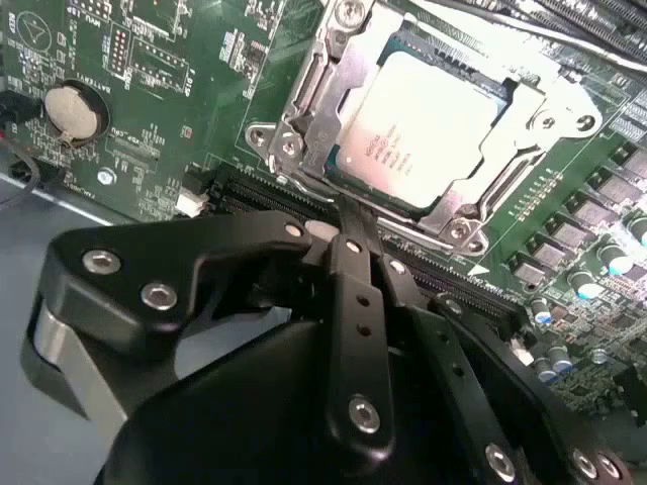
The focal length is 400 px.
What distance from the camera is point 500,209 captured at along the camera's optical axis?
0.496ft

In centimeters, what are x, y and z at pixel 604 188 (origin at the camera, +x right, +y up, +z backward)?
(9.5, 1.7, -13.4)

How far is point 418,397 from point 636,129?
116mm

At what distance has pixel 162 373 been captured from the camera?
7.2cm

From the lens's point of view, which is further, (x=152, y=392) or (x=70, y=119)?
(x=70, y=119)

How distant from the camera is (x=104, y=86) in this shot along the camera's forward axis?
14.7cm

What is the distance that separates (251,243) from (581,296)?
13.5cm

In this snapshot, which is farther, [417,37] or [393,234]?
[393,234]

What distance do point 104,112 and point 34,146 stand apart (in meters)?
0.042

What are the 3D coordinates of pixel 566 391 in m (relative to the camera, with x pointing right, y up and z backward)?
(0.124, -0.077, -0.201)

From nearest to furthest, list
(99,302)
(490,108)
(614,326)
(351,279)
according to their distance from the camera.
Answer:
1. (99,302)
2. (351,279)
3. (490,108)
4. (614,326)

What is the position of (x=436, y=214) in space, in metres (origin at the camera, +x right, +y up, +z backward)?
(0.042, 0.009, -0.149)

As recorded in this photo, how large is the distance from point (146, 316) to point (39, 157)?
145 millimetres

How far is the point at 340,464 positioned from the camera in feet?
0.200

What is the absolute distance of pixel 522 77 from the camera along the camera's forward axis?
4.80 inches

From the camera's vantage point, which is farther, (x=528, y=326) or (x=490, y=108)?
(x=528, y=326)

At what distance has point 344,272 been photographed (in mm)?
103

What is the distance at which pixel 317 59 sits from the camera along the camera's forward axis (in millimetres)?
125

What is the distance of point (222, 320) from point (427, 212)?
0.281 feet

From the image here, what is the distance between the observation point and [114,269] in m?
0.073

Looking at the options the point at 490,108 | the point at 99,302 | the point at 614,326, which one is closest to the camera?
the point at 99,302

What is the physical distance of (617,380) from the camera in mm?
189

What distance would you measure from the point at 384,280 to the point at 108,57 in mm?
124
